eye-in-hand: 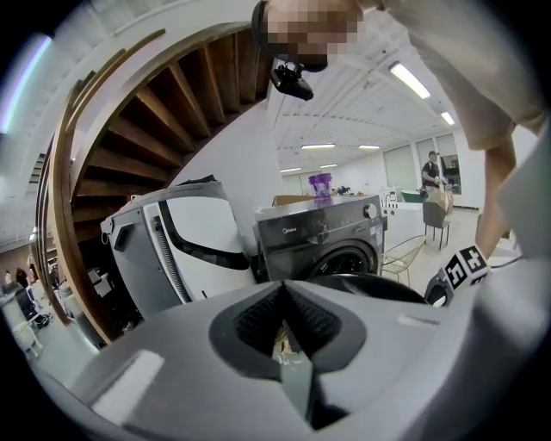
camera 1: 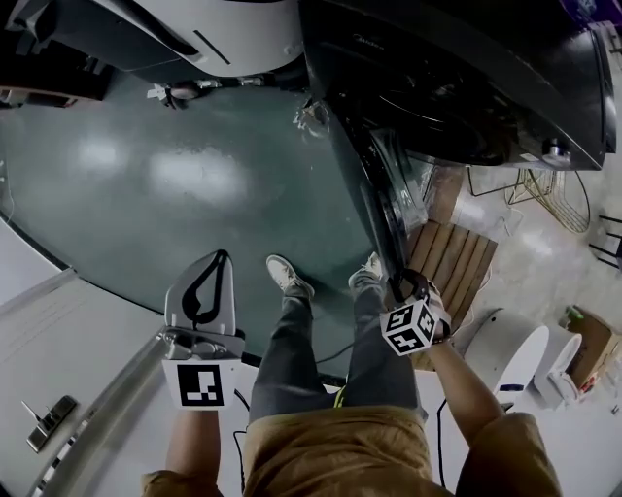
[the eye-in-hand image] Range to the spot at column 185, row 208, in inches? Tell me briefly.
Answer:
Somewhere near 18.4 inches.
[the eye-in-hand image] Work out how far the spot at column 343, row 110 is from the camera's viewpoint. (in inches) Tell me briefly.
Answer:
Roughly 83.5 inches from the viewpoint.
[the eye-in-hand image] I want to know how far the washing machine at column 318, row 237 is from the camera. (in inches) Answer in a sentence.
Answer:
That's 18.1 inches.
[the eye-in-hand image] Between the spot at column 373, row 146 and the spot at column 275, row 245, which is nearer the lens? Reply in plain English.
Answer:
The spot at column 275, row 245, by the look of it.
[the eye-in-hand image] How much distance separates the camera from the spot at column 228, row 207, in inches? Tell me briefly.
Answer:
About 25.5 inches.
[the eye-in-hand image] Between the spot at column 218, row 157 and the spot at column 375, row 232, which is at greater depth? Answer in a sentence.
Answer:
I think the spot at column 218, row 157.
